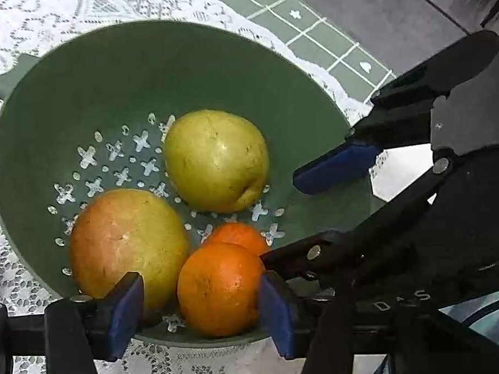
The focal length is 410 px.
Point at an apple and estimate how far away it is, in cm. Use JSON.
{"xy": [214, 151], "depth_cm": 23.1}
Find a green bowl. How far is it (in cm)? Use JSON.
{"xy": [85, 116], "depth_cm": 26.1}
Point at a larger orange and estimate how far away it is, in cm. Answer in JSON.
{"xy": [218, 291], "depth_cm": 17.5}
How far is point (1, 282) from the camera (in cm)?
21.8
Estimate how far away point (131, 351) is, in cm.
21.6
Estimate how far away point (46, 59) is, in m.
0.21
